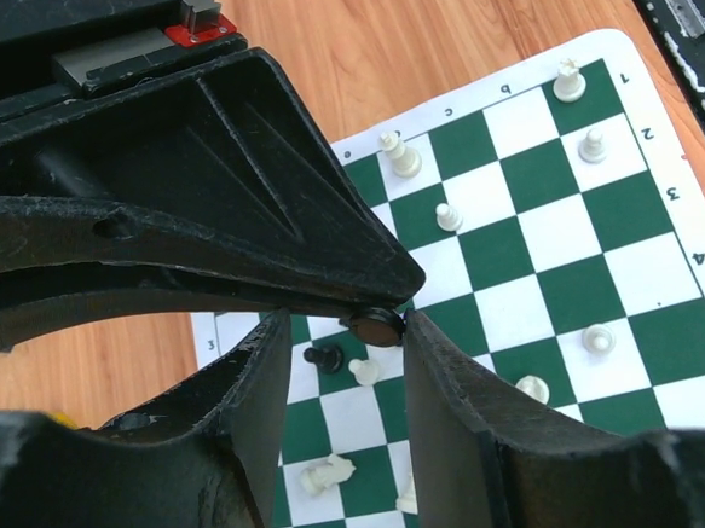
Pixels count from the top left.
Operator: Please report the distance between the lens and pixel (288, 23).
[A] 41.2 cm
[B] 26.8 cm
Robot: [A]
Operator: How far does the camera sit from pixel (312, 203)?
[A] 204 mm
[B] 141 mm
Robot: [B]
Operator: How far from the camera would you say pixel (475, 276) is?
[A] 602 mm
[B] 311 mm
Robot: [B]
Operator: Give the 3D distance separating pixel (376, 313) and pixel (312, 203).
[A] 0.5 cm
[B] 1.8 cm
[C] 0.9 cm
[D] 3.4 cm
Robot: [D]
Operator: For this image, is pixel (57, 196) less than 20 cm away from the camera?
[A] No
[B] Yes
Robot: [B]
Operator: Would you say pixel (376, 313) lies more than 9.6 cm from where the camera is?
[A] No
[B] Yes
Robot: [B]
